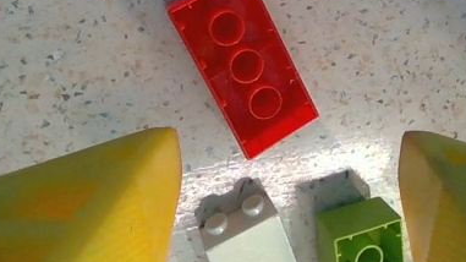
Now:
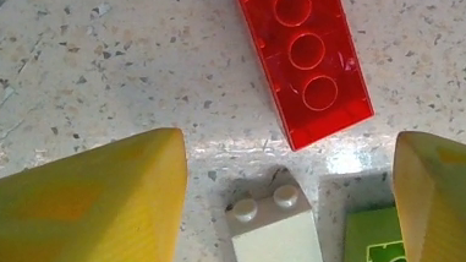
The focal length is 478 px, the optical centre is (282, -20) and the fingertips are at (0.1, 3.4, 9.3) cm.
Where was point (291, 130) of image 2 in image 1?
[243, 140]
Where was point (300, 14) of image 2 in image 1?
[235, 33]
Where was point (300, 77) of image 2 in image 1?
[244, 91]
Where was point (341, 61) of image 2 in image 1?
[281, 71]
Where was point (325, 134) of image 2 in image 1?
[276, 139]
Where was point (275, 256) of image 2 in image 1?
out of view
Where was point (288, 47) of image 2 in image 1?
[228, 64]
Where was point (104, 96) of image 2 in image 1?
[69, 135]
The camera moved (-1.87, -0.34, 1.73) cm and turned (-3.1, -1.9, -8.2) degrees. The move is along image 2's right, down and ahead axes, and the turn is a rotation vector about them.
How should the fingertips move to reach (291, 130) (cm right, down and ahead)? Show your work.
Match in image 1: (243, 140)
Lens distortion: small
With the camera's turn undone = (243, 140) rotated by (3.1, 1.9, 8.2) degrees = (239, 106)
Parallax in x = 239 - 291 = -52 px
Pixels from centre = 239 - 282 = -43 px
Depth = (focal length · move right - pixels from centre · move ahead) / parallax = (478 · (-1.87) - (-43) · 1.73) / (-52) = (-893.86 - (-74.39)) / (-52) = -819.47 / (-52) = 15.8 cm
Right of the camera = (x - centre x) · depth / focal length = (291 - 282) · 15.8 / 478 = 0.3 cm
Down from the camera = (y - centre y) · depth / focal length = (130 - (-20)) · 15.8 / 478 = 5.0 cm
From the fingertips = (right, down, depth) - fingertips = (0.3, 5.0, 15.8) - (0.1, 3.4, 9.3) = (0.2, 1.6, 6.5) cm
If I closed now, would that point be between the fingertips? no
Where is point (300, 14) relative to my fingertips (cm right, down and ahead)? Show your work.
Match in image 1: (235, 33)
Lens distortion: small
With the camera's turn undone = (235, 33) rotated by (3.1, 1.9, 8.2) degrees = (246, 1)
Parallax in x = 246 - 300 = -54 px
Pixels from centre = 246 - 282 = -36 px
Depth = (focal length · move right - pixels from centre · move ahead) / parallax = (478 · (-1.87) - (-36) · 1.73) / (-54) = (-893.86 - (-62.28)) / (-54) = -831.58 / (-54) = 15.4 cm
Right of the camera = (x - centre x) · depth / focal length = (300 - 282) · 15.4 / 478 = 0.6 cm
Down from the camera = (y - centre y) · depth / focal length = (14 - (-20)) · 15.4 / 478 = 1.1 cm
From the fingertips = (right, down, depth) - fingertips = (0.6, 1.1, 15.4) - (0.1, 3.4, 9.3) = (0.5, -2.3, 6.1) cm
If I closed now, would that point be between the fingertips? no
